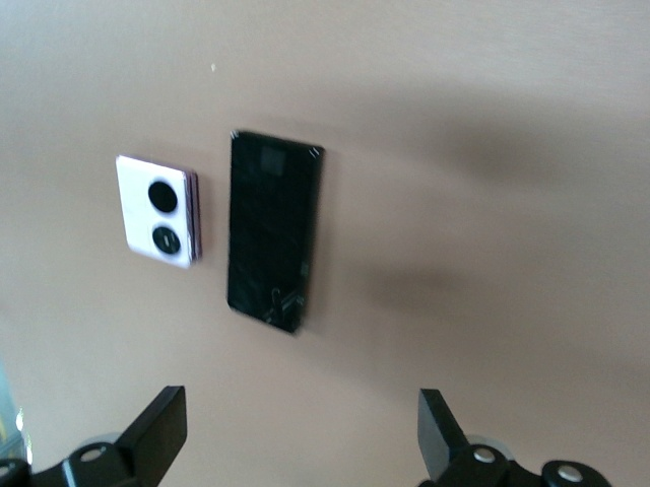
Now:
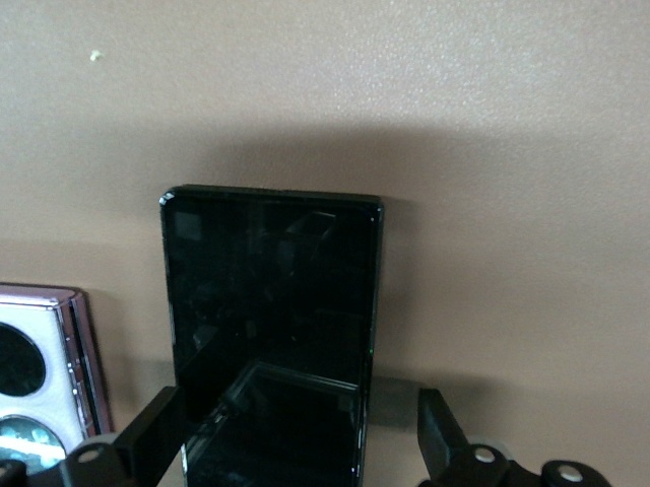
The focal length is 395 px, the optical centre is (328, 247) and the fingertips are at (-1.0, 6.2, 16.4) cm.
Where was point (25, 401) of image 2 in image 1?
[168, 217]
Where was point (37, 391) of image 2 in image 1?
[172, 212]
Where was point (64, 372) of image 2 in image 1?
[184, 208]
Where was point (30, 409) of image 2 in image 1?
[169, 222]
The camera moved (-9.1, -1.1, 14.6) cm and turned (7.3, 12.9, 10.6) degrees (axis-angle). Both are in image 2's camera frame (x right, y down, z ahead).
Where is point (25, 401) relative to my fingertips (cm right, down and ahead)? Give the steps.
Match in image 1: (168, 217)
Lens distortion: small
With the camera's turn undone = (168, 217) rotated by (-7.3, -12.9, -10.6) degrees = (53, 310)
Parallax in y = 310 - 401 = -91 px
Pixels from centre = 310 - 247 = 63 px
Depth = (focal length * move down - pixels from centre * move ahead) / parallax = (395 * (-1.1) - 63 * 14.6) / (-91) = (-434.5 - 919.8) / (-91) = -1354.3 / (-91) = 14.9 cm
Right of the camera = (x - centre x) * depth / focal length = (25 - 328) * 14.9 / 395 = -11.4 cm
Down from the camera = (y - centre y) * depth / focal length = (401 - 247) * 14.9 / 395 = 5.8 cm
From the fingertips = (right, down, depth) - fingertips = (-11.4, 5.8, 14.9) - (-1.0, 6.2, 16.4) = (-10.4, -0.4, -1.5) cm
Between the fingers? no
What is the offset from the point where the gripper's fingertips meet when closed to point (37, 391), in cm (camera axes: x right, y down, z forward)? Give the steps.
Match in image 1: (172, 212)
Lens distortion: small
With the camera's turn undone = (172, 212) rotated by (-7.3, -12.9, -10.6) degrees = (58, 303)
Parallax in y = 303 - 391 = -88 px
Pixels from centre = 303 - 247 = 56 px
Depth = (focal length * move down - pixels from centre * move ahead) / parallax = (395 * (-1.1) - 56 * 14.6) / (-88) = (-434.5 - 817.6) / (-88) = -1252.1 / (-88) = 14.2 cm
Right of the camera = (x - centre x) * depth / focal length = (37 - 328) * 14.2 / 395 = -10.5 cm
Down from the camera = (y - centre y) * depth / focal length = (391 - 247) * 14.2 / 395 = 5.2 cm
From the fingertips = (right, down, depth) - fingertips = (-10.5, 5.2, 14.2) - (-1.0, 6.2, 16.4) = (-9.5, -1.0, -2.2) cm
Between the fingers? no
